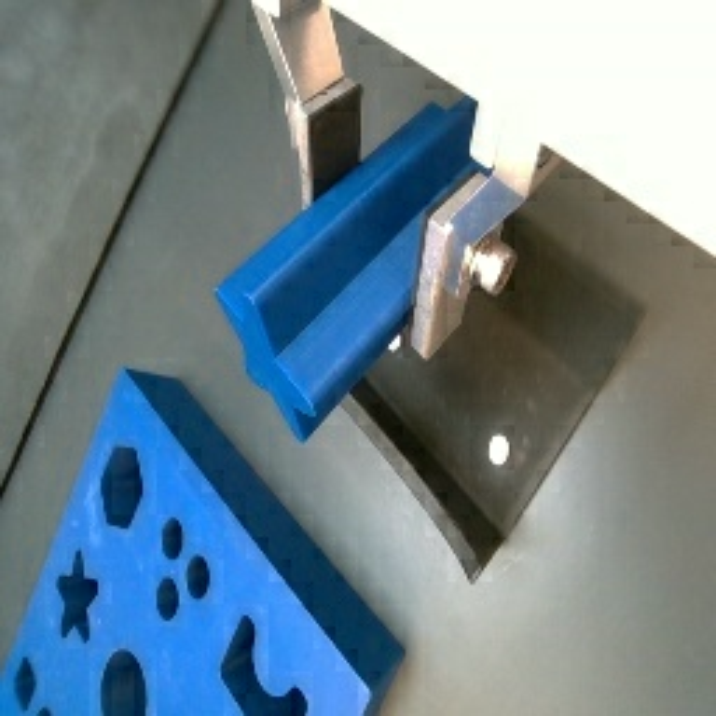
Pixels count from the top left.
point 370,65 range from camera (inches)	11.8
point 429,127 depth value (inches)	5.8
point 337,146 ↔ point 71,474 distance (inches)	14.8
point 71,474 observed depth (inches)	15.5
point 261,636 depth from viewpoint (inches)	9.0
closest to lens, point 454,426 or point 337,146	point 337,146
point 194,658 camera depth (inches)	9.7
